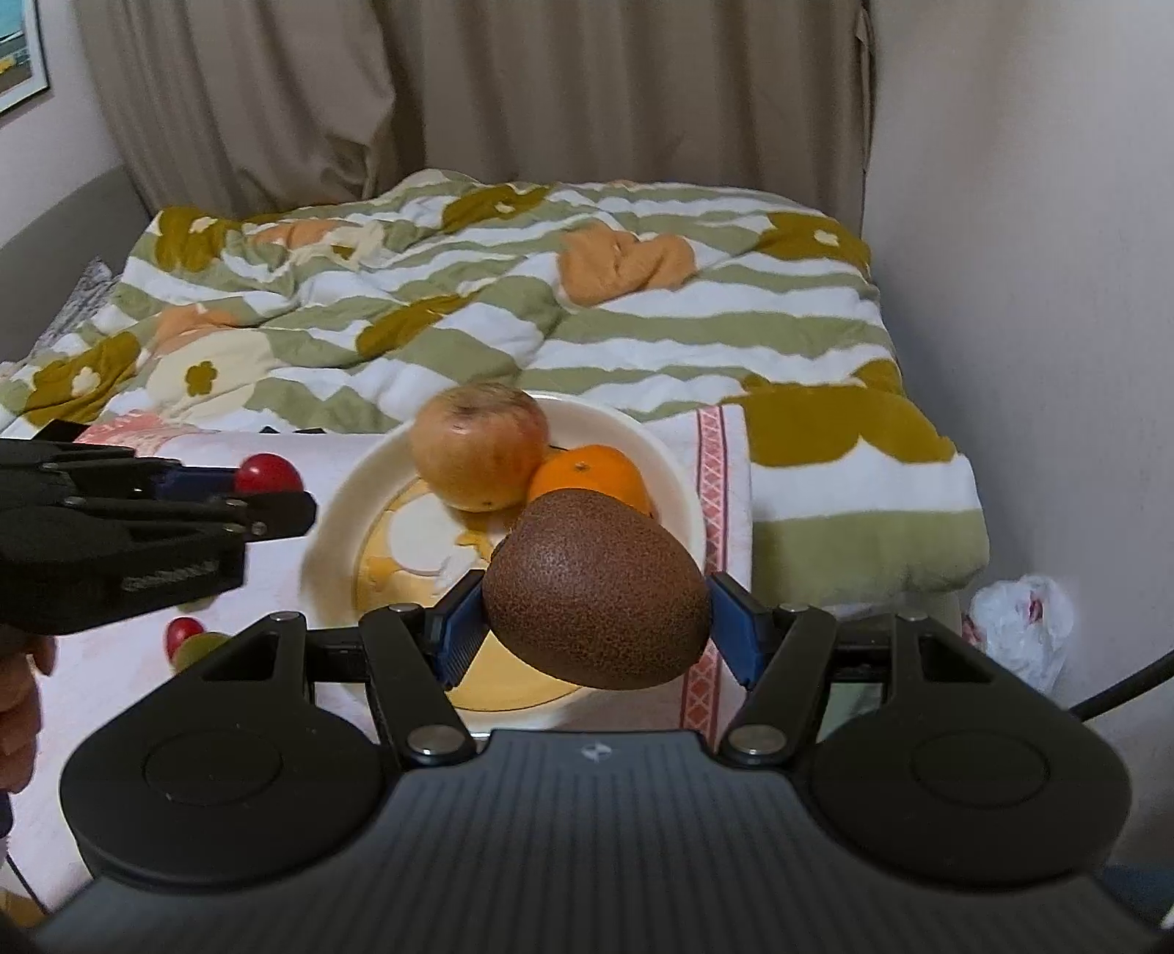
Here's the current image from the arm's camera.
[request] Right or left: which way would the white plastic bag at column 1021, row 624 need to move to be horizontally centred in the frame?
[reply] left
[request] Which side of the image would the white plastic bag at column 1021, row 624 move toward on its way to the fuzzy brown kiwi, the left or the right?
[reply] left
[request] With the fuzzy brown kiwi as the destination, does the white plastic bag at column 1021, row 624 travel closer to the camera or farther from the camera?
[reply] closer
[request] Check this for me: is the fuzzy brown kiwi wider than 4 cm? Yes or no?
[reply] yes
